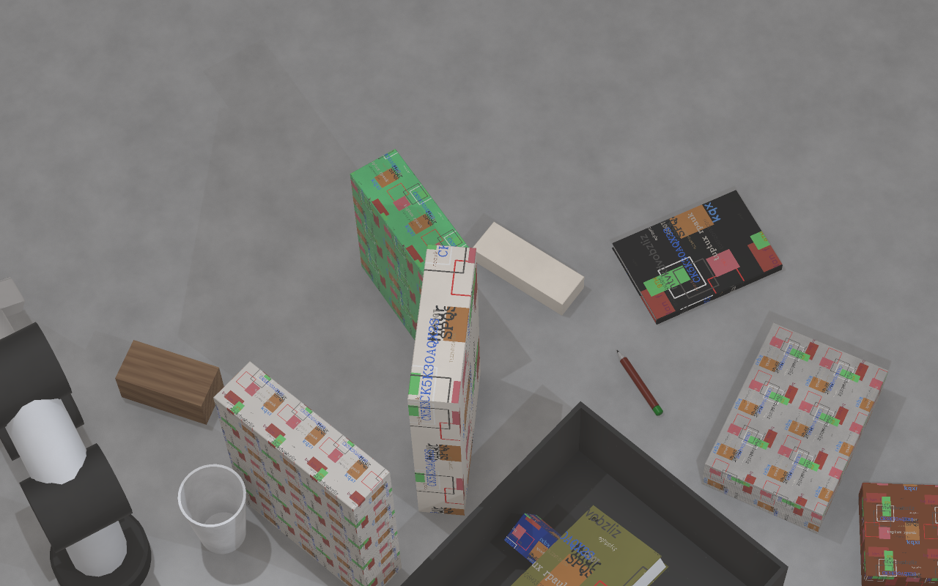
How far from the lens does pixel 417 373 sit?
7.969ft

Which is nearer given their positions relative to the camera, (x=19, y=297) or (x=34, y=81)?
(x=19, y=297)

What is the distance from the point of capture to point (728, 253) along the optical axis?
9.260ft

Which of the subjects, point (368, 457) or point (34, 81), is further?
point (34, 81)

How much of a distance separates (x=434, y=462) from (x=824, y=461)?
1.483ft

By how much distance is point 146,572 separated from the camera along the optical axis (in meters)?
2.64

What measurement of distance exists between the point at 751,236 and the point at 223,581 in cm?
76.8

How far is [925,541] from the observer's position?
2612mm

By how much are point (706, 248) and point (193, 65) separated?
708 mm

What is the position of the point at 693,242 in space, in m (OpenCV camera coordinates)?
(0.275, -0.062, 2.831)

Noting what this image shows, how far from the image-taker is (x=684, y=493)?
2567 mm

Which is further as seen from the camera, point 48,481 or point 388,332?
point 388,332

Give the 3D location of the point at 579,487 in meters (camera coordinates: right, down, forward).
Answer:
(0.129, 0.227, 2.690)

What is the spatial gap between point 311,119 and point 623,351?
0.51m

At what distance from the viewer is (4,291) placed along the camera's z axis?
9.010ft

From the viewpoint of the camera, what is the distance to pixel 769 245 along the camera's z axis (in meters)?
2.83

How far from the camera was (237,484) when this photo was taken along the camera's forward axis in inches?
102.53
